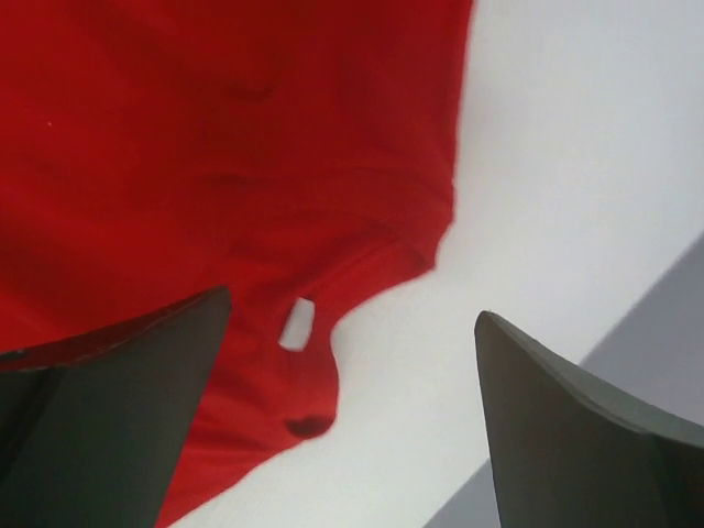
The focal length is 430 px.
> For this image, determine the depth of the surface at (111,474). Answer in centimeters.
Somewhere near 8.2 centimeters.
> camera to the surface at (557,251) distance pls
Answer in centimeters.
Around 27.8 centimeters.
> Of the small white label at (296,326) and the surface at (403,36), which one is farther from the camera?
The small white label at (296,326) is further.
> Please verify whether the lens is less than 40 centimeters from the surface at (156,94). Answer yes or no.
Yes.
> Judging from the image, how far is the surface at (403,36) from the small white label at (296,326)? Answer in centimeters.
I get 15.2 centimeters.
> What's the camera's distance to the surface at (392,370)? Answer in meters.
It's roughly 0.278 meters from the lens.
